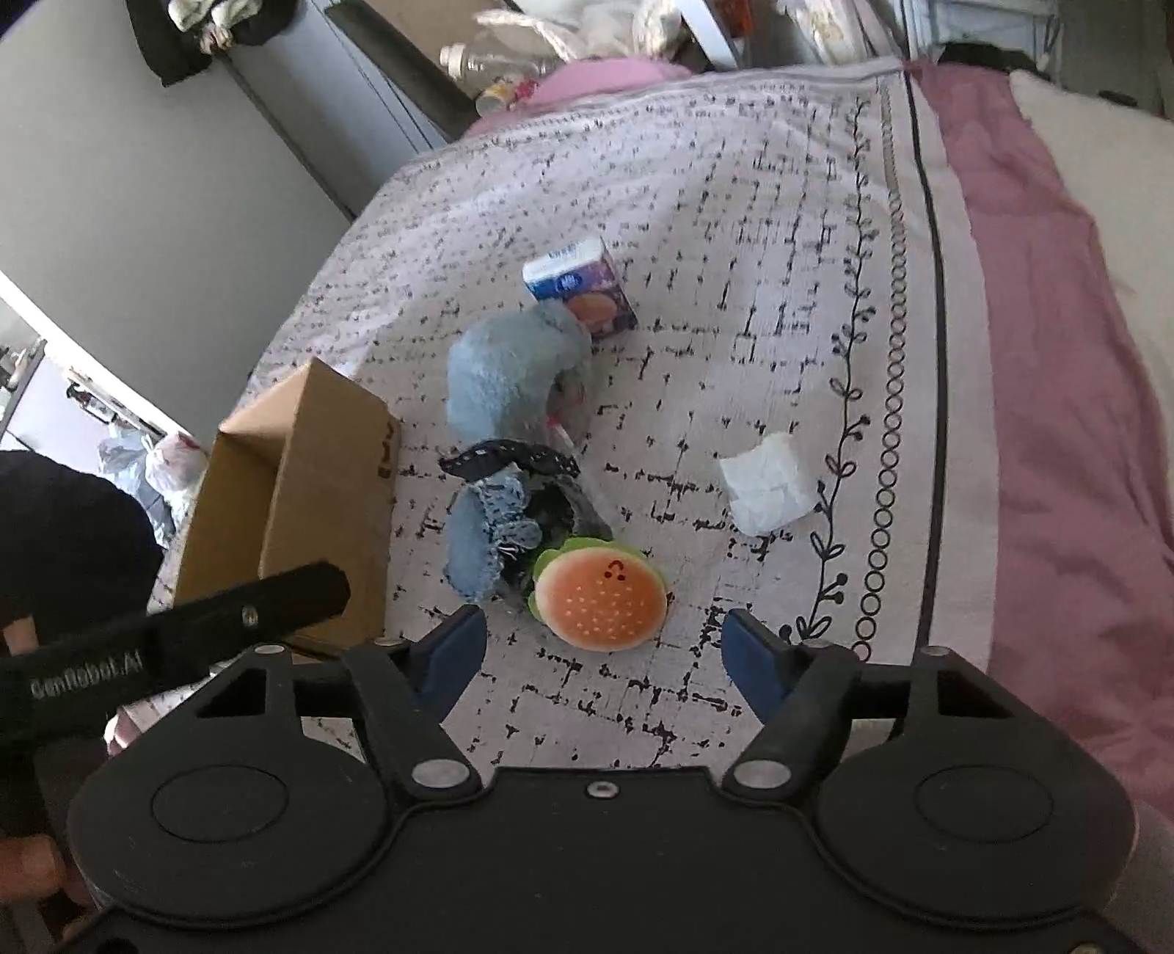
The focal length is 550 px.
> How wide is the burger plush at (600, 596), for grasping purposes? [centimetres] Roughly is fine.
6 cm
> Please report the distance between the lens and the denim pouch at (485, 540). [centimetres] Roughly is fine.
26 cm
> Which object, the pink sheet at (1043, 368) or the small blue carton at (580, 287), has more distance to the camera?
the small blue carton
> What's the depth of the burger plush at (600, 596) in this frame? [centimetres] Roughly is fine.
23 cm
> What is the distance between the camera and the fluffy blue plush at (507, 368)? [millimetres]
284 mm
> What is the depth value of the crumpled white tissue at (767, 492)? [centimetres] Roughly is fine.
24 cm
